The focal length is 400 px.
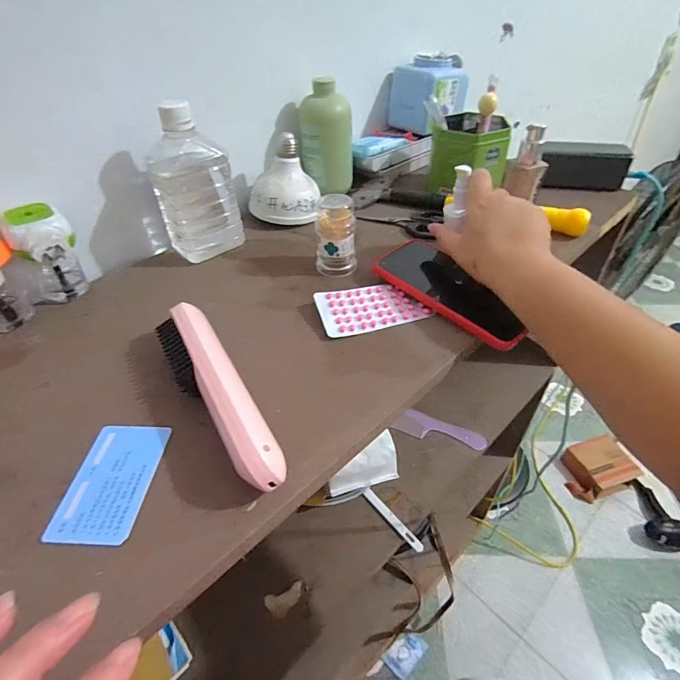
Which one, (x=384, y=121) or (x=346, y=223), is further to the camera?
(x=384, y=121)

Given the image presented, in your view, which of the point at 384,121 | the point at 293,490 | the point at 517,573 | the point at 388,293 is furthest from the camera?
the point at 517,573

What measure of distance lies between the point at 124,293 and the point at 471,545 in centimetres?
126.6

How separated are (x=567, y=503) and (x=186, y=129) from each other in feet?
5.24

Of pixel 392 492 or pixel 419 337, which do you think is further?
pixel 392 492

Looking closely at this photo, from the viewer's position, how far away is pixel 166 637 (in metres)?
0.49

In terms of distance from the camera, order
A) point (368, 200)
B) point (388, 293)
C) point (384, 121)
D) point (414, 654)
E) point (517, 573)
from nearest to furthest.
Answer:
point (388, 293) → point (368, 200) → point (384, 121) → point (414, 654) → point (517, 573)

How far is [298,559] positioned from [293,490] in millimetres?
341

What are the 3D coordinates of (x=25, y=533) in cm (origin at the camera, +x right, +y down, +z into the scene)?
(-20.1, 12.3, 25.8)

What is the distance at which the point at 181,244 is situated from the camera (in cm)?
46.9

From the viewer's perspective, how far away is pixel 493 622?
1174mm

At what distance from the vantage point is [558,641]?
115.4 cm

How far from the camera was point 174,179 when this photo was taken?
439 mm

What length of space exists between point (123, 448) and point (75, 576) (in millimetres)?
84

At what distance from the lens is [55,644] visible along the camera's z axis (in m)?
0.14

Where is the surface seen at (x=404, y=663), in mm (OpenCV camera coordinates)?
(178, 890, 1112)

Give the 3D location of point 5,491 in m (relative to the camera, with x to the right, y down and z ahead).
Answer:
(-0.228, 0.103, 0.275)

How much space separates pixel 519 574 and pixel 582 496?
38.6cm

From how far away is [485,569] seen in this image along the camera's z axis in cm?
124.8

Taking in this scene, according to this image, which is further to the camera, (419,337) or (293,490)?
(419,337)

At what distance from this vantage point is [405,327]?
387 mm

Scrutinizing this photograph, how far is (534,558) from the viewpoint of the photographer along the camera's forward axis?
128.6cm

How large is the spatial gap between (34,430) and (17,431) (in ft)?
0.04
